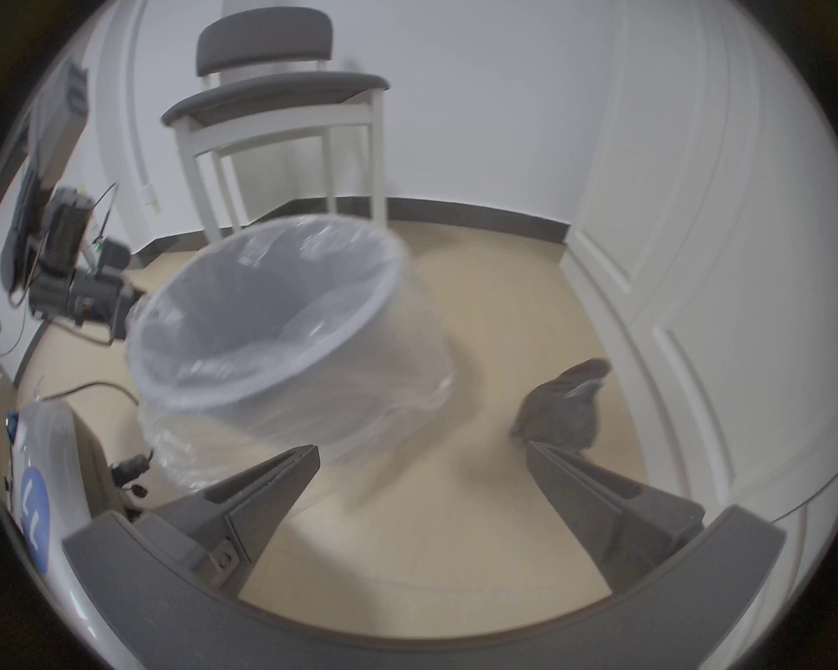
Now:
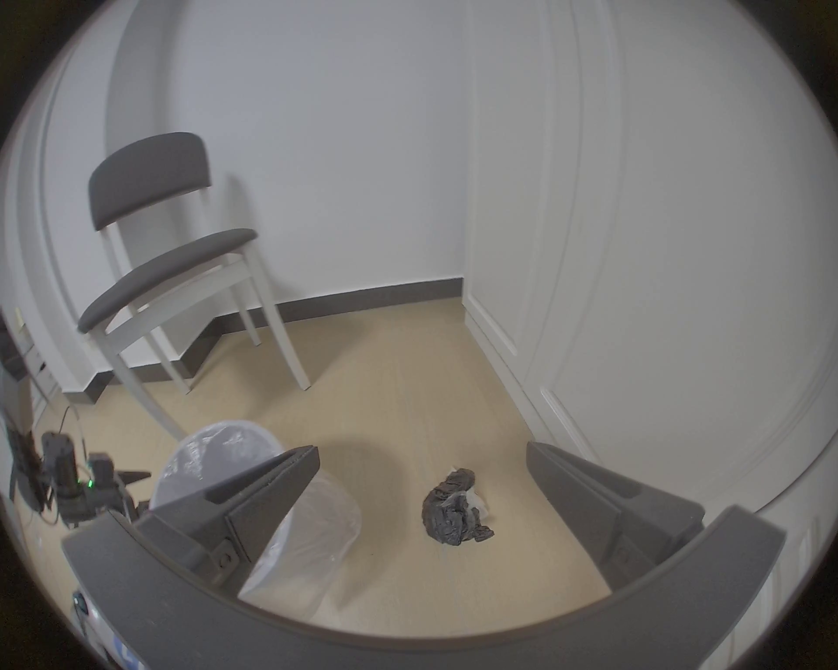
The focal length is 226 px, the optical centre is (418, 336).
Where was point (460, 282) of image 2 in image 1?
[565, 226]
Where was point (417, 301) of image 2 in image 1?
[512, 234]
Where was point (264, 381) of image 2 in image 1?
hidden
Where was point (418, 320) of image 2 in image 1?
[511, 249]
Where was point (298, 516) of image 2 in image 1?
[406, 314]
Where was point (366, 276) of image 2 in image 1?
[468, 190]
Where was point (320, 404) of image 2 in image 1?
hidden
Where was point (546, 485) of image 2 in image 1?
on the gripper
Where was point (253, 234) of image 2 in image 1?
[384, 84]
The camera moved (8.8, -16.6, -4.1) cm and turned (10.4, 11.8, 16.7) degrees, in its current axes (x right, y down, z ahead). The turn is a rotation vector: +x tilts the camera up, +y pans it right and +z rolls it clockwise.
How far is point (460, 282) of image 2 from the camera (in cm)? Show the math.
Same point in image 1: (565, 226)
Lens distortion: too large to triangulate
Depth by eye ~ 96.8 cm
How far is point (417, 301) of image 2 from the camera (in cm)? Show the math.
Same point in image 1: (512, 234)
Lens distortion: too large to triangulate
Depth by eye ~ 97.9 cm
